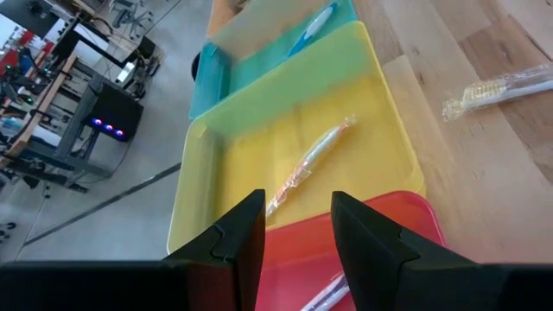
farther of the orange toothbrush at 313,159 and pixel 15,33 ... Pixel 15,33.
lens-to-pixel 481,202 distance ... 20.0 centimeters.
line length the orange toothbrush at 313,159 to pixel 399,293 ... 23.9 centimeters.
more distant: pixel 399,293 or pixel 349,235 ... Pixel 349,235.
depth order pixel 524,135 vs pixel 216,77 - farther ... Pixel 216,77.
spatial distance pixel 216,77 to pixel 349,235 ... 44.8 centimeters.
